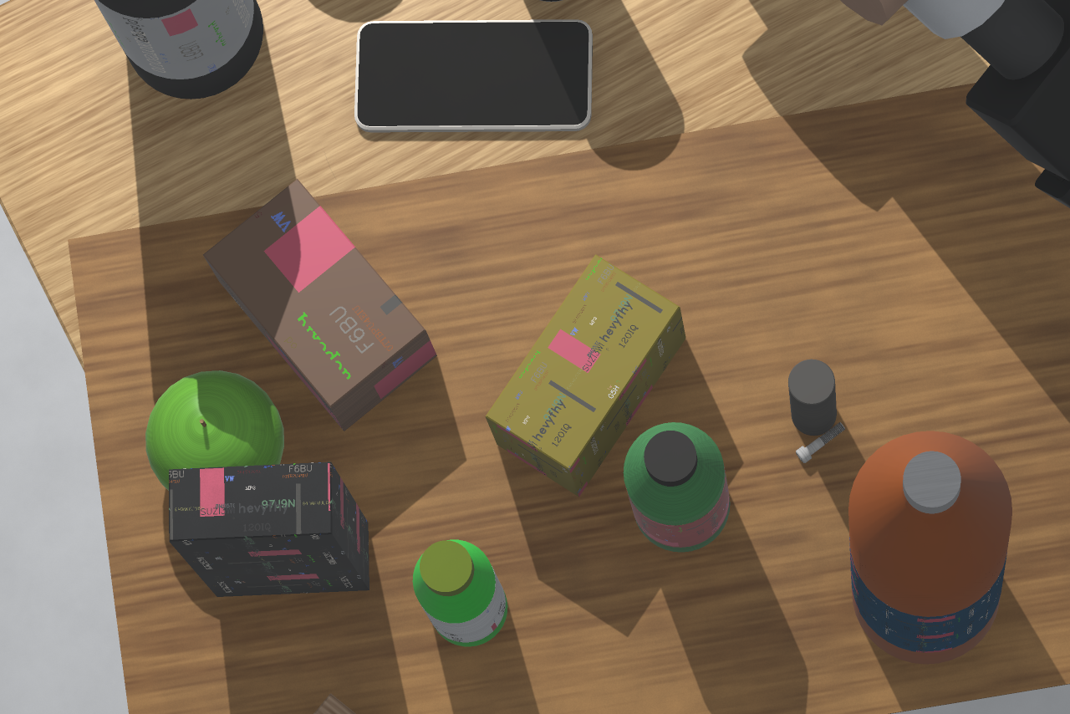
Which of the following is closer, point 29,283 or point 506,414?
point 506,414

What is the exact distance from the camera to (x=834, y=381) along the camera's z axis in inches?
91.91

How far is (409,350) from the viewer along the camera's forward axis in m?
2.392

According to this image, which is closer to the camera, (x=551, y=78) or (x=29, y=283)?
(x=551, y=78)

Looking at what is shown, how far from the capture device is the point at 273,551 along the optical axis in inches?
90.11

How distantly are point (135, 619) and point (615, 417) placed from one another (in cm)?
31.7

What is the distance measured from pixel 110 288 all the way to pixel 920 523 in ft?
1.983

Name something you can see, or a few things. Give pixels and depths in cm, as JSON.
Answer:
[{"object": "bottle", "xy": [460, 593], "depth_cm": 229.0}, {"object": "box", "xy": [269, 529], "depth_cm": 225.0}]

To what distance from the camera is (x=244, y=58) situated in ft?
8.137

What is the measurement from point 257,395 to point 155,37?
0.221 meters

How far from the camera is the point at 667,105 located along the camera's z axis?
2471 mm

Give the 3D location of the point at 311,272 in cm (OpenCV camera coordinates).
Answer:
(-13.4, -5.0, 239.5)

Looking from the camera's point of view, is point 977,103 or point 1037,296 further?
point 1037,296

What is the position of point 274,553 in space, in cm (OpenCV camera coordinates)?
(-14.9, 11.2, 229.4)

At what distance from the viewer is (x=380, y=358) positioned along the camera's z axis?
2379mm

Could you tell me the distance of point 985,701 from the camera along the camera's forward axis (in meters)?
3.163

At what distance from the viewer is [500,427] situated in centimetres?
235.6

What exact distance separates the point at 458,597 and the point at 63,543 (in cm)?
102.3
